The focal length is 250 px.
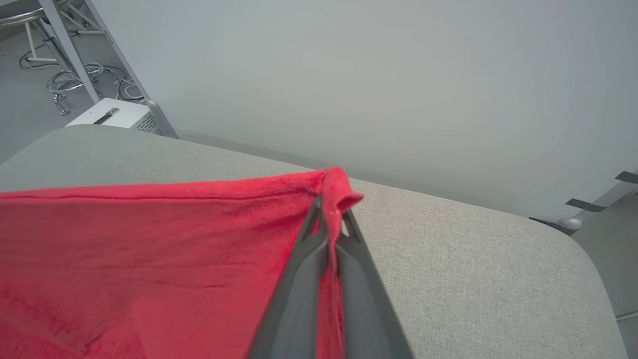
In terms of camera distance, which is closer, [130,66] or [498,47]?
[498,47]

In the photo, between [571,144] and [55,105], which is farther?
[55,105]

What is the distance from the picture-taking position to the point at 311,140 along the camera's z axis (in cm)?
64.9

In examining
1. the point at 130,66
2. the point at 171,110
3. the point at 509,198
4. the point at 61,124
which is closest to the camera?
the point at 509,198

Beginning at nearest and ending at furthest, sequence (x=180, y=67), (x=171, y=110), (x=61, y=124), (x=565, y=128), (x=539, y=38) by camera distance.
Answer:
(x=539, y=38) < (x=565, y=128) < (x=180, y=67) < (x=171, y=110) < (x=61, y=124)

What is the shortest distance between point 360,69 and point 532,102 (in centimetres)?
28.4

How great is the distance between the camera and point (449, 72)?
0.40m

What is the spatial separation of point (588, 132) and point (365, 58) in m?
0.38

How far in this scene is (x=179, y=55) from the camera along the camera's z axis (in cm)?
61.0

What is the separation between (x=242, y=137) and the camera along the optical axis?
761mm

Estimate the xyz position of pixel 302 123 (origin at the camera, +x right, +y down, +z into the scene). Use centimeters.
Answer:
(-4.0, -13.7, 61.7)

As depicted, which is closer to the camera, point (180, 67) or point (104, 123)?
point (180, 67)

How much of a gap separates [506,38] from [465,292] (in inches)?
13.79

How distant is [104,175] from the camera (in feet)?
1.40

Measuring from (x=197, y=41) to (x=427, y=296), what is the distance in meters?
0.66

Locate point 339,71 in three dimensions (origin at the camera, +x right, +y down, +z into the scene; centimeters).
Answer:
(3.9, -20.6, 47.8)

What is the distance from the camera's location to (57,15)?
0.87 m

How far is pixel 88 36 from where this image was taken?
183.4cm

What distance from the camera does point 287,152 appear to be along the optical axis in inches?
28.58

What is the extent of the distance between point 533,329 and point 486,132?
0.32 metres

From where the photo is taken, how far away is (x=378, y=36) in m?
0.40

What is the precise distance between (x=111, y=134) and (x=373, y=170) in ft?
1.94

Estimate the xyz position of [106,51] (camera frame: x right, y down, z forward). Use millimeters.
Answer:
(-1438, -868, 1643)
